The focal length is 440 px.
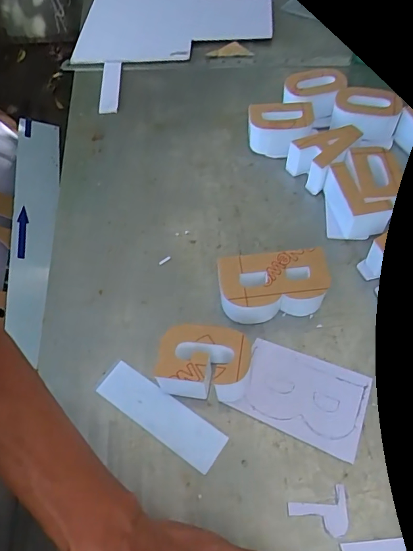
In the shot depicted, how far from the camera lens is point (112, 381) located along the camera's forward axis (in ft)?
1.425

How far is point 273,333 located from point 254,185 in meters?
0.212

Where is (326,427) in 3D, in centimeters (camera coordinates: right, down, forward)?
(10.9, 13.8, 39.7)

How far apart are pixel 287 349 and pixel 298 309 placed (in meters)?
0.048

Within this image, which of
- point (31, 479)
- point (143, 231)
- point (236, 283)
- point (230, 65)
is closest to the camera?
point (31, 479)

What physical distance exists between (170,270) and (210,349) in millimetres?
133

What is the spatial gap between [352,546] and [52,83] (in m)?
2.007

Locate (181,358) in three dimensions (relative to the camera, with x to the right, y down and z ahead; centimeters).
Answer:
(-2.3, 7.6, 40.0)

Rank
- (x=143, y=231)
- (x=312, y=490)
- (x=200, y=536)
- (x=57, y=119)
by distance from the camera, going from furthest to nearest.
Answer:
1. (x=57, y=119)
2. (x=143, y=231)
3. (x=312, y=490)
4. (x=200, y=536)

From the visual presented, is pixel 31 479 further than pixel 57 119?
No

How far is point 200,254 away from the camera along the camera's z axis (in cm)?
51.1

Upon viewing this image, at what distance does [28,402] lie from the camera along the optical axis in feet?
0.942

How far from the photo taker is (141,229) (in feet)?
1.766

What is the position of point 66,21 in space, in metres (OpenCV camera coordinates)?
(-0.583, -1.061, 1.833)

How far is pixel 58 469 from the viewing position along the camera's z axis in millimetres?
282

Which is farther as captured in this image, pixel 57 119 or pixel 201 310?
pixel 57 119

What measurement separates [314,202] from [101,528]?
0.416 meters

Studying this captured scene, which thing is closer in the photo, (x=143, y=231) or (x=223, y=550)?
(x=223, y=550)

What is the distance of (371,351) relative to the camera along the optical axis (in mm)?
436

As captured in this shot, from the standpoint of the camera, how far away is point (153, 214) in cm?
55.2

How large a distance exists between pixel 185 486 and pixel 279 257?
231 millimetres

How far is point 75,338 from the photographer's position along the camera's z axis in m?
0.462

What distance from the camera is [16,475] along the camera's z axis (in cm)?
27.8
